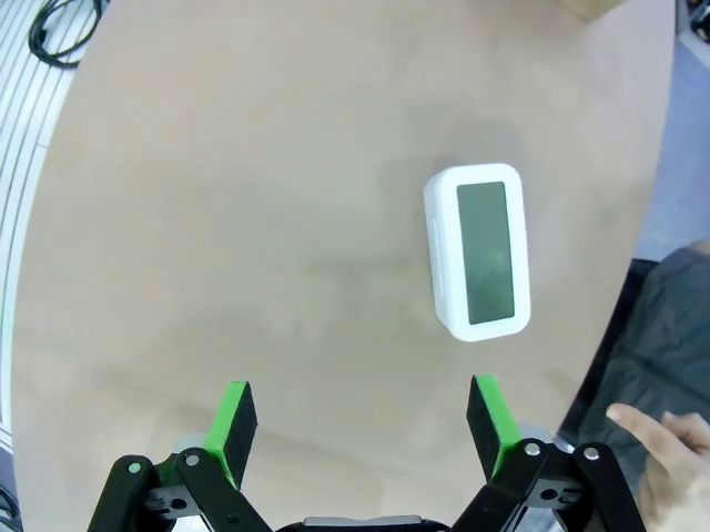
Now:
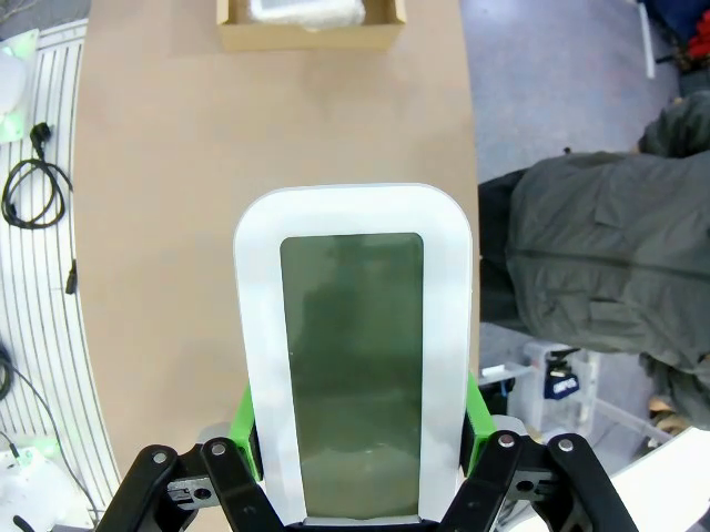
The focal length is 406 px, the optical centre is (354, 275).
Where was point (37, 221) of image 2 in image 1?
[60, 57]
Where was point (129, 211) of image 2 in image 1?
[155, 64]
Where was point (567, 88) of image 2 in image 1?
[684, 196]
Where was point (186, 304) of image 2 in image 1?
[171, 229]
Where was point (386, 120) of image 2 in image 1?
[565, 104]
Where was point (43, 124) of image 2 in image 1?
out of view
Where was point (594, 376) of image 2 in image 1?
hidden
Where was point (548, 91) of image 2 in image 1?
[667, 191]
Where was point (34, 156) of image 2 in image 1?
out of view
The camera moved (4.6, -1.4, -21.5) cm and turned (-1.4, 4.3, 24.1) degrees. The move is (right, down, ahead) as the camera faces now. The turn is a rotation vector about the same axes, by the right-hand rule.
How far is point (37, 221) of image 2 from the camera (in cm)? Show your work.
Same point in image 1: (60, 57)
Lens distortion: too large to triangulate
Depth: about 57.1 cm
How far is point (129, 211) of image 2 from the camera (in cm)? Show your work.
Same point in image 1: (155, 64)
Lens distortion: too large to triangulate
Depth: about 49.3 cm
